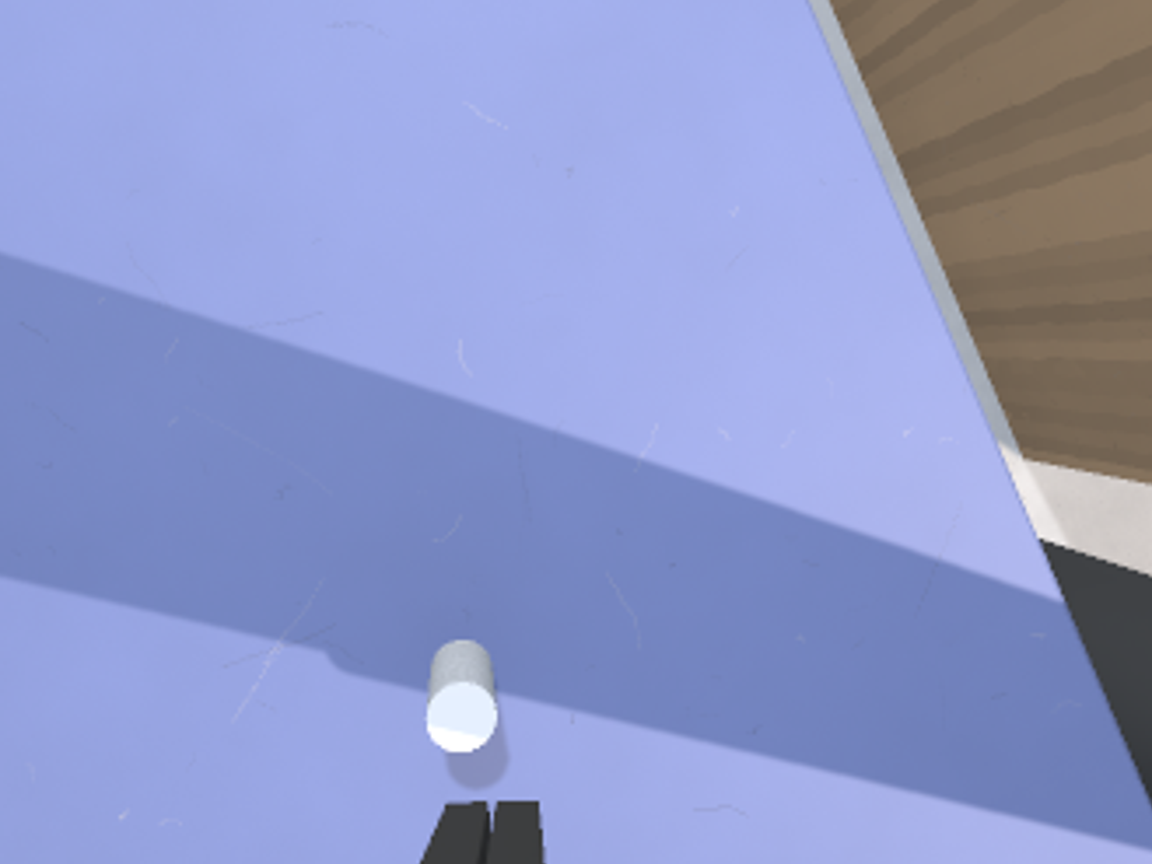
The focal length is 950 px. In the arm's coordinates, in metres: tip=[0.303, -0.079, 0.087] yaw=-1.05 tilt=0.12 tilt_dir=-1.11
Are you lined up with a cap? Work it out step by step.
Cap: at (460, 697)
Spot straight below the gripper: (478, 616)
Gap right in the image ≈ -0.005 m
Gap up in the image ≈ -0.009 m
Image right, in the arm's axes = (cos(yaw), sin(yaw)) = (cos(-1.05), sin(-1.05)) = (0.498, -0.867)
Image up, in the arm's axes = (-sin(yaw), cos(yaw)) = (0.867, 0.498)
Move = gap right × image right + gap up × image up = -0.005 × (0.498, -0.867) + (-0.009) × (0.867, 0.498) = (-0.010, 0.000) m
New position = tip + move = (0.303, -0.079) + (-0.010, 0.000) = (0.293, -0.079) m
Length of the move = √((-0.010)² + 0.000²) = 0.010 m
Lined up (within 0.02 m)? 0.010 < 0.02, so yes
